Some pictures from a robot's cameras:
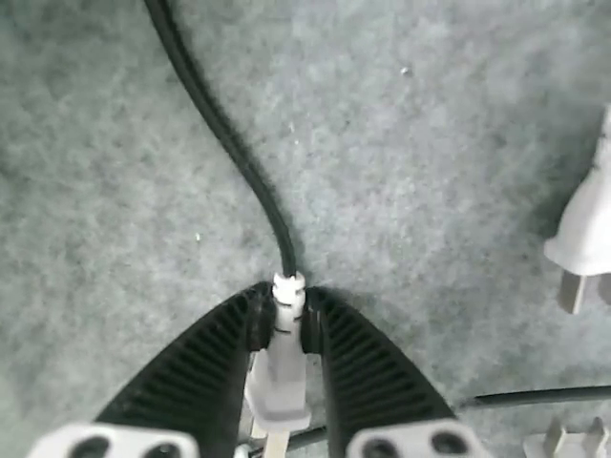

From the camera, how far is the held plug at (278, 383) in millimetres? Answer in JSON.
{"estimate_mm": 121}
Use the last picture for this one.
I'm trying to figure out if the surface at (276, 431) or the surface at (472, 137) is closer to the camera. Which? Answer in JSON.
{"estimate": "surface at (472, 137)"}
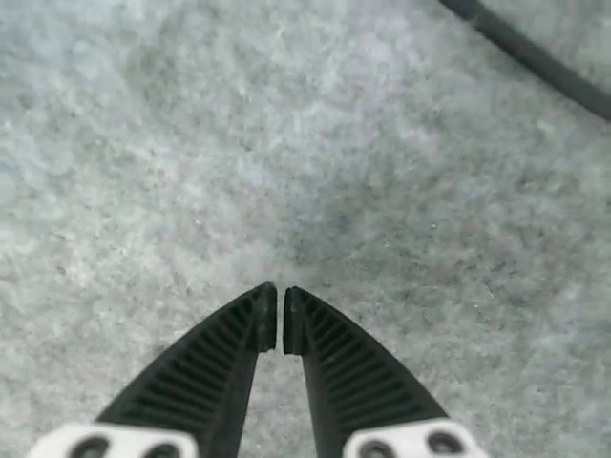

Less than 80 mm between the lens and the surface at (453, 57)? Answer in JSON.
{"estimate": false}
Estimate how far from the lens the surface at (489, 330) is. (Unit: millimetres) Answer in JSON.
{"estimate_mm": 137}
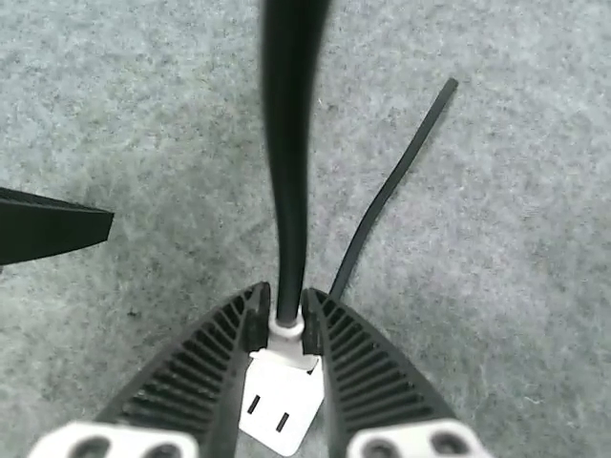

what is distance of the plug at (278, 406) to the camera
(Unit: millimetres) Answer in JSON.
{"estimate_mm": 169}
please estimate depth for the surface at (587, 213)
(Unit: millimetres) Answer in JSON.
{"estimate_mm": 194}
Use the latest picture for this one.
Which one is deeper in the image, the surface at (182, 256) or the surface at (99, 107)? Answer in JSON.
{"estimate": "surface at (99, 107)"}
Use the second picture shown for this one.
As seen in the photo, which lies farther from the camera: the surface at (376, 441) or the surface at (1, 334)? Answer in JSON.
{"estimate": "surface at (1, 334)"}
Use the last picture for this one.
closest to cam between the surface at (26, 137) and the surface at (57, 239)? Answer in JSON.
{"estimate": "surface at (57, 239)"}
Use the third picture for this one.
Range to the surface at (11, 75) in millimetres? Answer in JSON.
{"estimate_mm": 238}
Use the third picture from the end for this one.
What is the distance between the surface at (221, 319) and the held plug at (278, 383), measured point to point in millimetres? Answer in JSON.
{"estimate_mm": 30}
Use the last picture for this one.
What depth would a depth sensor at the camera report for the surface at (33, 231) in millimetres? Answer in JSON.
{"estimate_mm": 133}
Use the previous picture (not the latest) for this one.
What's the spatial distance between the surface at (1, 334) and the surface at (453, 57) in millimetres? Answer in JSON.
{"estimate_mm": 156}
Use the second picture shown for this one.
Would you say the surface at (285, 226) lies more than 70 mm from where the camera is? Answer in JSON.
{"estimate": true}
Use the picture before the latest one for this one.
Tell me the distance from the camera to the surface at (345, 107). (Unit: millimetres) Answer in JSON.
{"estimate_mm": 117}
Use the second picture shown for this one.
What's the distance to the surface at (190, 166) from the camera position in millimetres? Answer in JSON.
{"estimate_mm": 120}
